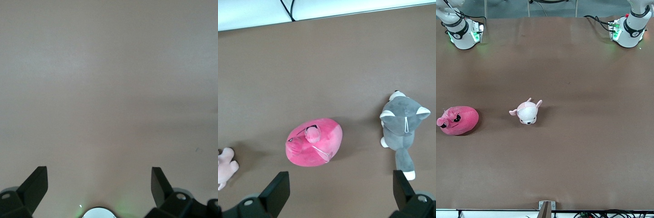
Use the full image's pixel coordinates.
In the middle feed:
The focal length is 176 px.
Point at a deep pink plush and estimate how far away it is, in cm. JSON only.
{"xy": [315, 141], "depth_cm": 47.0}
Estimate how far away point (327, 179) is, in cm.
65.0
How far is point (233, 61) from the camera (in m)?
0.645
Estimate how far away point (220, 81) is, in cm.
64.8
